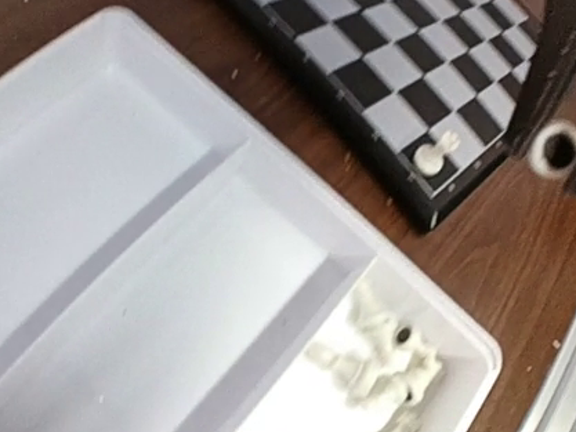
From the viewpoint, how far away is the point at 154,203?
0.728 feet

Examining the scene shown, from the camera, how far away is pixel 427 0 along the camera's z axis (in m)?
0.332

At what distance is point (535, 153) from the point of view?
111 millimetres

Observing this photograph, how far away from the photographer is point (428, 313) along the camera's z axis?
212mm

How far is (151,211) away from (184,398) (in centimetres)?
9.0

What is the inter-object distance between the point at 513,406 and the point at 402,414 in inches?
3.35

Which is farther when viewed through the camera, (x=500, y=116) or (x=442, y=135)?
(x=500, y=116)

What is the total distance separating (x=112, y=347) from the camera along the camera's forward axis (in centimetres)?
19.1

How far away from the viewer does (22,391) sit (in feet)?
0.563

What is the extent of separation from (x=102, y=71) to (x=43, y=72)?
4.5 centimetres

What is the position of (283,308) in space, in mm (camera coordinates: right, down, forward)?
(-2, 44, 221)

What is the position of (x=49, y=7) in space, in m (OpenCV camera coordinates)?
(-0.152, -0.135, 0.251)

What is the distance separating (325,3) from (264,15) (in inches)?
1.92

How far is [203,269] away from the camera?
0.712 feet

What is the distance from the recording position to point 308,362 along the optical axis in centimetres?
21.4

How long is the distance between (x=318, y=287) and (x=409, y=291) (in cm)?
4.6

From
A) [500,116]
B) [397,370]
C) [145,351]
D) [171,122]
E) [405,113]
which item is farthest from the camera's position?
[500,116]

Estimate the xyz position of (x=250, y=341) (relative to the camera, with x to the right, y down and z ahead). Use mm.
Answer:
(-18, 58, 210)

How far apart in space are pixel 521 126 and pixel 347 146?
166mm

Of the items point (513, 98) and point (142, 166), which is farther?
point (513, 98)

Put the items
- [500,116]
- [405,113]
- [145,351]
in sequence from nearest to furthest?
[145,351] → [405,113] → [500,116]

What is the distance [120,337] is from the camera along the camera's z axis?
19.4 centimetres

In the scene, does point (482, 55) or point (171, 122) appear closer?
point (171, 122)
